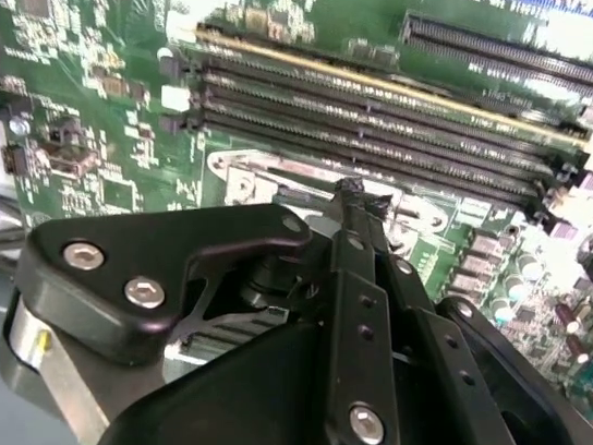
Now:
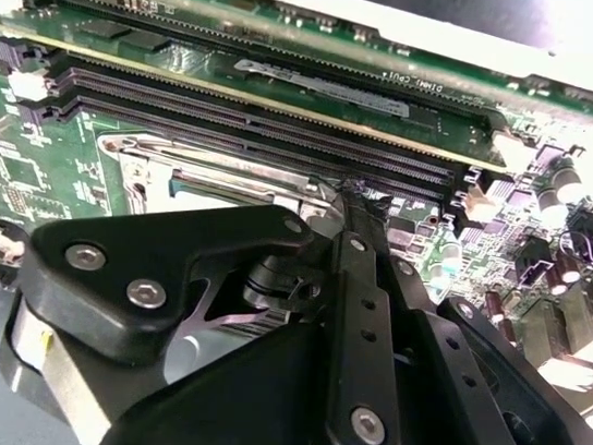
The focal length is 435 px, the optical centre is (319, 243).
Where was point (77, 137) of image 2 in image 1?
[187, 157]
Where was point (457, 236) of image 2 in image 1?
[549, 232]
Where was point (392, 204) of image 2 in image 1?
[477, 215]
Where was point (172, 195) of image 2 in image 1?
hidden
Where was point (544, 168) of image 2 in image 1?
out of view
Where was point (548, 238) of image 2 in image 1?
out of view
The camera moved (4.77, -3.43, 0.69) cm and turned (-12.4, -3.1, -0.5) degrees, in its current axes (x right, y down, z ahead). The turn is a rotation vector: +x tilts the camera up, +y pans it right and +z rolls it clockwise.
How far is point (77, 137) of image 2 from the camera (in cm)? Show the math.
Same point in image 1: (187, 157)
Lens distortion: small
Corrected for the turn = (187, 157) rotated by (12.4, 3.1, 0.5) degrees = (205, 54)
Shift in x = 205 - 77 = 128 px
Pixels from centre = 205 - 319 = -114 px
Depth = (focal length × move right - pixels from centre × move ahead) / shift = (435 × 4.77 - (-114) × 0.69) / 128 = (2074.95 - (-78.66)) / 128 = 2153.61 / 128 = 16.8 cm
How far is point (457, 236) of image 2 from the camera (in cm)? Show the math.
Same point in image 1: (549, 232)
Lens distortion: small
Corrected for the turn = (549, 232) rotated by (12.4, 3.1, 0.5) degrees = (588, 136)
Shift in x = 588 - 457 = 131 px
Pixels from centre = 588 - 319 = 269 px
Depth = (focal length × move right - pixels from centre × move ahead) / shift = (435 × 4.77 - 269 × 0.69) / 131 = (2074.95 - 185.61) / 131 = 1889.34 / 131 = 14.4 cm
